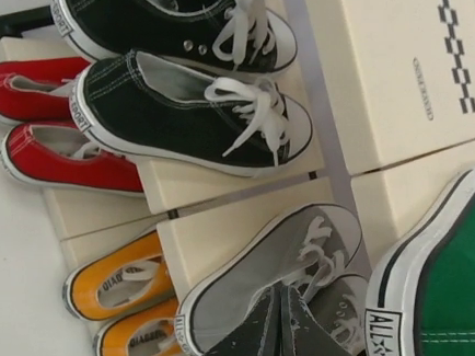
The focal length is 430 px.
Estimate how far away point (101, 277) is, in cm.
45.2
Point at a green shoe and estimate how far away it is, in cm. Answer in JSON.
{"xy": [470, 293], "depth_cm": 17.4}
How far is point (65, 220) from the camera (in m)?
0.490
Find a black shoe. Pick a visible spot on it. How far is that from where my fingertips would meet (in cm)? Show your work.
Where the fingertips would meet: at (280, 295), depth ≈ 14.9 cm
Black shoe: at (139, 102), depth ≈ 28.5 cm
Forward = object depth - fingertip depth = 28.5 - 14.9 = 13.6 cm
Right of the fingertips ≈ -9.8 cm
Down from the fingertips ≈ -11.0 cm
Straight-line distance = sqrt(forward^2 + right^2 + down^2) = sqrt(13.6^2 + (-9.8)^2 + (-11.0)^2) = 20.0 cm
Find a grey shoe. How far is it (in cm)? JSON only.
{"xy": [306, 247], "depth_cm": 38.3}
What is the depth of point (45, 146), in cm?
42.2
